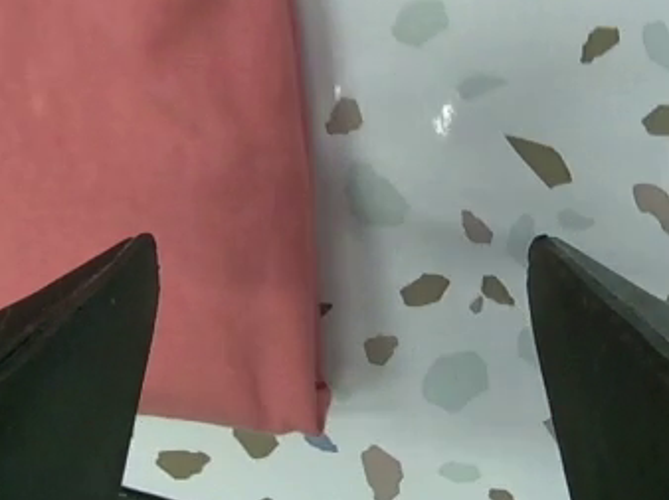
In the photo, does the cloth seen at (0, 42) appear to the left of the hand? (Y/N)
=> Y.
Tell me whether the jaws would still fall short of the cloth seen at (0, 42) once pushed 0.1 m along their axis. (Y/N)
=> N.
